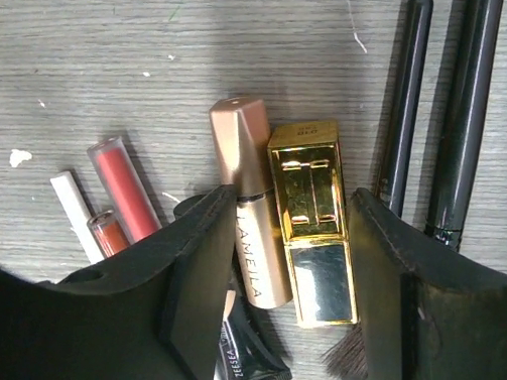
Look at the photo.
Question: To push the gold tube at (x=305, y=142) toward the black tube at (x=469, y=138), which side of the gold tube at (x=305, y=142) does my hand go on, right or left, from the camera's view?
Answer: left

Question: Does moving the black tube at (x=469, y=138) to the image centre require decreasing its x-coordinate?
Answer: yes

